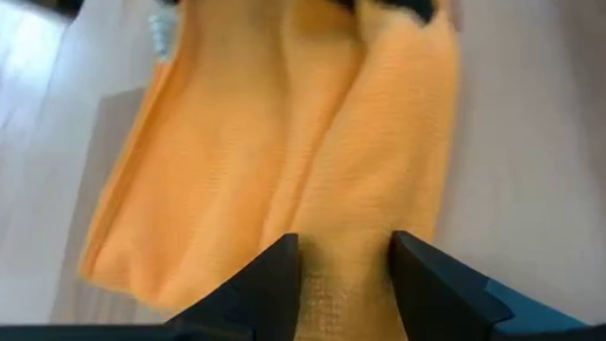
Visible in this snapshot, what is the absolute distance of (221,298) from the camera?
66 millimetres

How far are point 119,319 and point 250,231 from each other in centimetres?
7.4

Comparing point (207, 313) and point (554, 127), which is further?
point (554, 127)

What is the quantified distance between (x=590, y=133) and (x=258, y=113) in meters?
0.115

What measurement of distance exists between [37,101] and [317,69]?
184 mm

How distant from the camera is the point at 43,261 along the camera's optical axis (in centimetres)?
18.1

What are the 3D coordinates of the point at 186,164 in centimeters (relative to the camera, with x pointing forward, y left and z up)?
(15.4, 4.7, 0.3)

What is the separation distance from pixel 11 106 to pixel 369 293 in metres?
0.248

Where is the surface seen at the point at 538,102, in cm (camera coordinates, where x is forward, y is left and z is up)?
(12.9, -8.1, 2.4)

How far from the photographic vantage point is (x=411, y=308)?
86mm

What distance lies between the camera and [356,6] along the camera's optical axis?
0.147 metres

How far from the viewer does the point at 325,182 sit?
11.4 centimetres

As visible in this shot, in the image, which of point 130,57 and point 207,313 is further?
point 130,57

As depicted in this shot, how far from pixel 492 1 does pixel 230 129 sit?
0.376 ft

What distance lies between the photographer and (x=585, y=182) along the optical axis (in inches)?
4.57

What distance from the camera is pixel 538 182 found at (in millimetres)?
121

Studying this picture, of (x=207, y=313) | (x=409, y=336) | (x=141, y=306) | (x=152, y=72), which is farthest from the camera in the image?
(x=152, y=72)

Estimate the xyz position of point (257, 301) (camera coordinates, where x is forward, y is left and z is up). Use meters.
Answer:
(0.065, 0.008, -0.023)

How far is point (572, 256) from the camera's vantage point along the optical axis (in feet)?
0.363

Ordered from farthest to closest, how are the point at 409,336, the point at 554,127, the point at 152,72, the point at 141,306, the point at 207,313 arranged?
1. the point at 152,72
2. the point at 141,306
3. the point at 554,127
4. the point at 409,336
5. the point at 207,313

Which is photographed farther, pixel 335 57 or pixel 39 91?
pixel 39 91

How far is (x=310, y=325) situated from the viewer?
10.5 cm

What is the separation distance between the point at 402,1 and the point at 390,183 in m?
0.070
